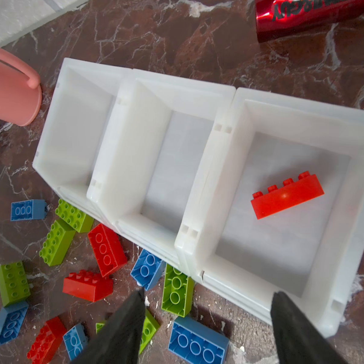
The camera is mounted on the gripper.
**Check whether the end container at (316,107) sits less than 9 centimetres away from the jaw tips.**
no

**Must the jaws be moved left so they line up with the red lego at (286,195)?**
no

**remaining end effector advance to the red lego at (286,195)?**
about 10.6 centimetres

